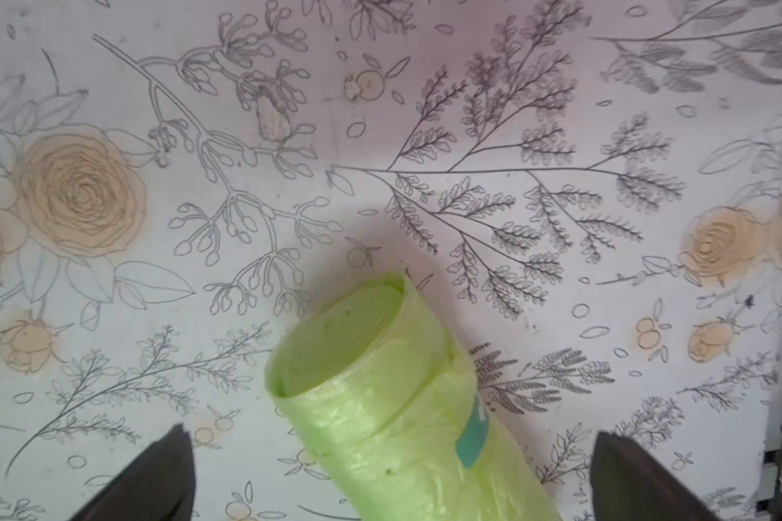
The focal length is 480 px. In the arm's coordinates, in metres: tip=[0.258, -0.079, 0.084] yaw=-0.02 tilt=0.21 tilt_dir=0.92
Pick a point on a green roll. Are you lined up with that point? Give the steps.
Green roll: pixel (370, 378)
Spot straight below the gripper: (368, 324)
Offset right in the picture ≈ 0.000 m
Offset up in the picture ≈ -0.012 m
Picture right, in the arm's axes = (cos(yaw), sin(yaw)) = (cos(-0.02), sin(-0.02)) = (1.000, -0.020)
Picture up, in the arm's axes = (-sin(yaw), cos(yaw)) = (0.020, 1.000)
Move = offset right × picture right + offset up × picture up = 0.000 × (1.000, -0.020) + (-0.012) × (0.020, 1.000) = (0.000, -0.012) m
Goal = tip + move = (0.258, -0.079) + (0.000, -0.012) = (0.258, -0.091) m
Distance to move = √(0.000² + (-0.012)²) = 0.012 m
Lined up (within 0.02 m)? 0.012 < 0.02, so yes
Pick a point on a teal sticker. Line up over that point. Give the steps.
Teal sticker: pixel (469, 445)
Spot straight below the gripper: (368, 324)
Offset right in the picture ≈ 0.035 m
Offset up in the picture ≈ -0.045 m
Picture right, in the arm's axes = (cos(yaw), sin(yaw)) = (cos(-0.02), sin(-0.02)) = (1.000, -0.020)
Picture up, in the arm's axes = (-sin(yaw), cos(yaw)) = (0.020, 1.000)
Move = offset right × picture right + offset up × picture up = 0.035 × (1.000, -0.020) + (-0.045) × (0.020, 1.000) = (0.034, -0.046) m
Goal = tip + move = (0.258, -0.079) + (0.034, -0.046) = (0.292, -0.125) m
Distance to move = √(0.034² + (-0.046)²) = 0.057 m
Lined up before the move (within 0.02 m)? 0.057 ≥ 0.02, so no
